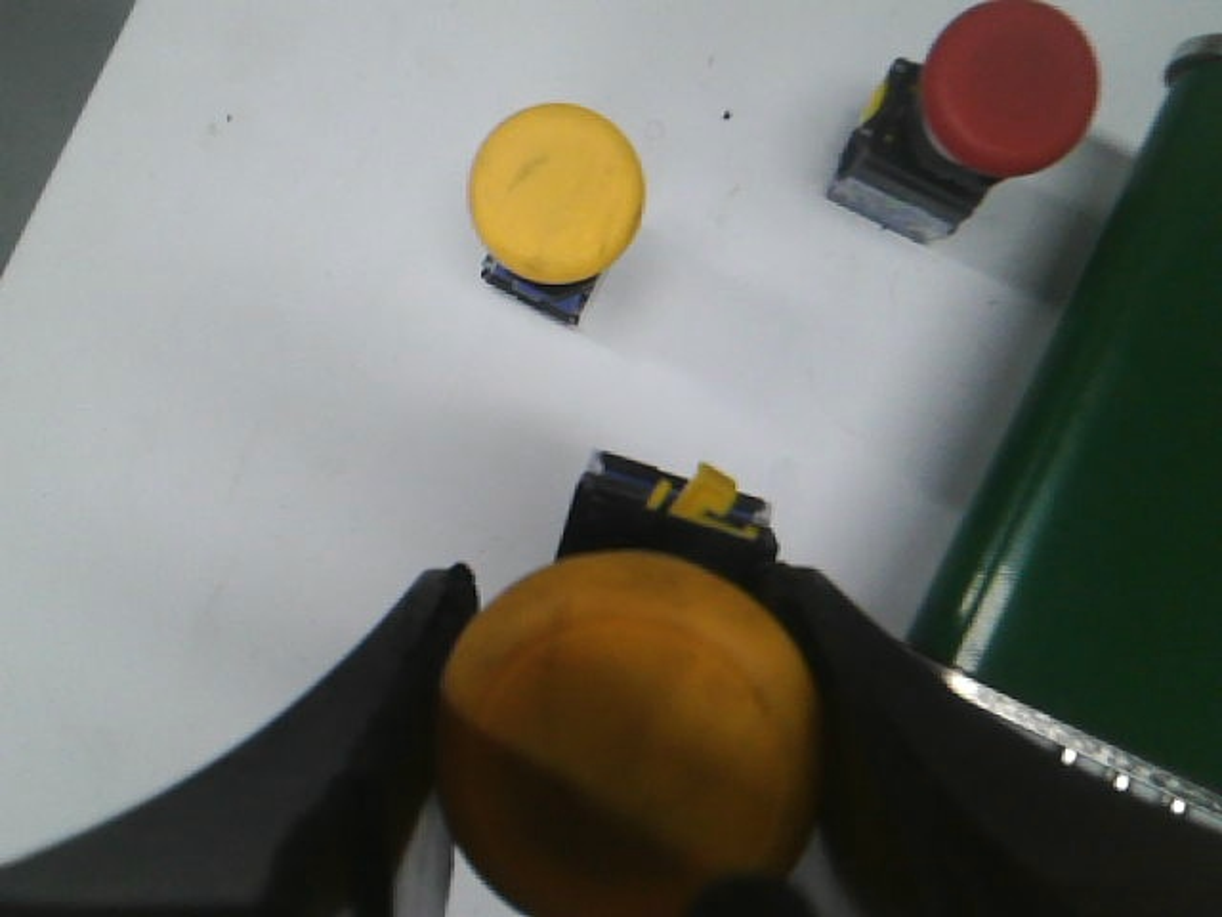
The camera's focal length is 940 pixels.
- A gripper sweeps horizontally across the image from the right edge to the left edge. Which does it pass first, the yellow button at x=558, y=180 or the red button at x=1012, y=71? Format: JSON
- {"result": "the red button"}
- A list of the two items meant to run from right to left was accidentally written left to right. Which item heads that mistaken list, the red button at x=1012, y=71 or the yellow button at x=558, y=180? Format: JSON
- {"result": "the yellow button"}
